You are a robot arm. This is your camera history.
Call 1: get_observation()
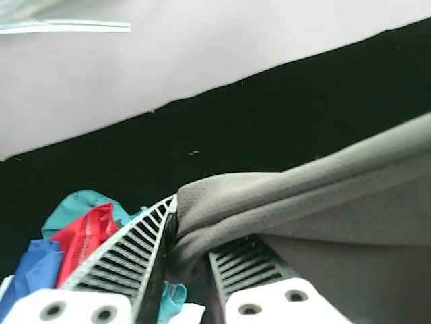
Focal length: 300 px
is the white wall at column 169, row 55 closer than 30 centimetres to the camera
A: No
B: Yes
A: No
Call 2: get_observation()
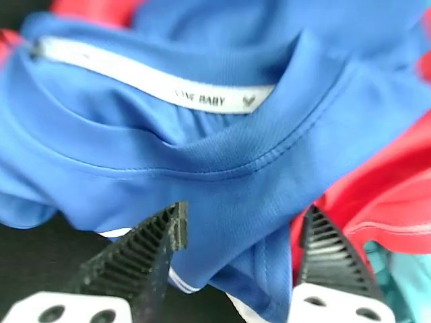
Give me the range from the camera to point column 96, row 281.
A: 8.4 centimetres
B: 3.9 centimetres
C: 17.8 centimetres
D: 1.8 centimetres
A: 8.4 centimetres
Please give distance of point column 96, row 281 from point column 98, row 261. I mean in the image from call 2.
0.7 centimetres.
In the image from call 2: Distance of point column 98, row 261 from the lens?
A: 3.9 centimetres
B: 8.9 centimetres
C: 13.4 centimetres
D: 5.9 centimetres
B: 8.9 centimetres
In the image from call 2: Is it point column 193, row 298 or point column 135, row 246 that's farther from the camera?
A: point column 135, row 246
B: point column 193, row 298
B: point column 193, row 298
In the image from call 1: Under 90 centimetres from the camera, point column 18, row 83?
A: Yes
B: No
A: Yes
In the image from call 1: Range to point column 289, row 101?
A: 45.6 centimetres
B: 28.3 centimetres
A: 45.6 centimetres
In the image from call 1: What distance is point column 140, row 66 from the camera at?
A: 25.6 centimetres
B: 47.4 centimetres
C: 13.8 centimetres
B: 47.4 centimetres
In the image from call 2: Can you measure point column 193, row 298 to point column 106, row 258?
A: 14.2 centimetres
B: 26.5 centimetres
A: 14.2 centimetres
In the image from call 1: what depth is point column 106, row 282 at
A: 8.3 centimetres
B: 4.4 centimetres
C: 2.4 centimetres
A: 8.3 centimetres
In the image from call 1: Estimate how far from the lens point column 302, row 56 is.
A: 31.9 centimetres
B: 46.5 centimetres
B: 46.5 centimetres
